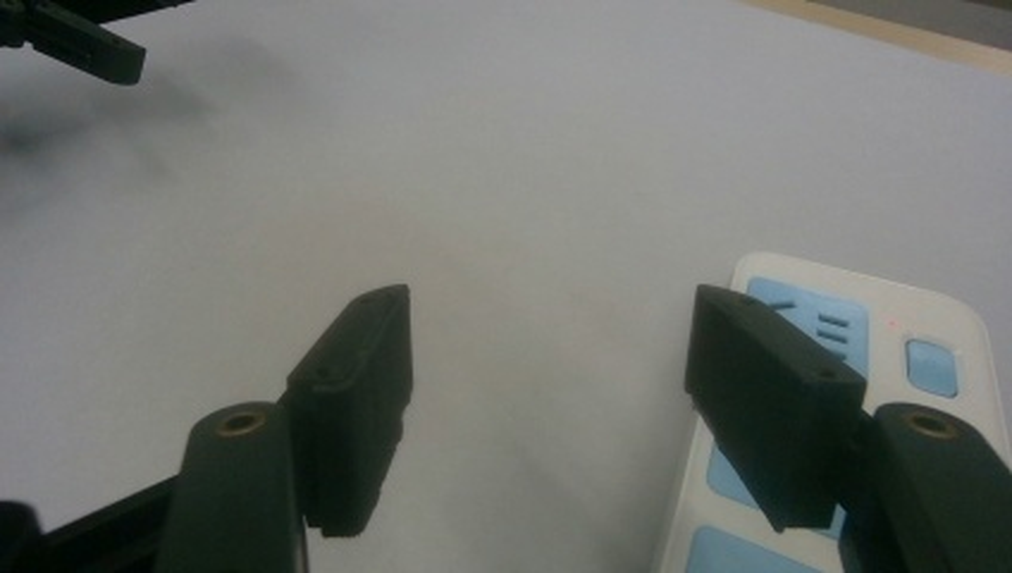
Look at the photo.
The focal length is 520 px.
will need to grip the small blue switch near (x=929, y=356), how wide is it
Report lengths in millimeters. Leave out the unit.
13
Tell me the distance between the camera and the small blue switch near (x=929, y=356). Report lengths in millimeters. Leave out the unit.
143
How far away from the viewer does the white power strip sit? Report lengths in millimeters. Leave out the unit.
149
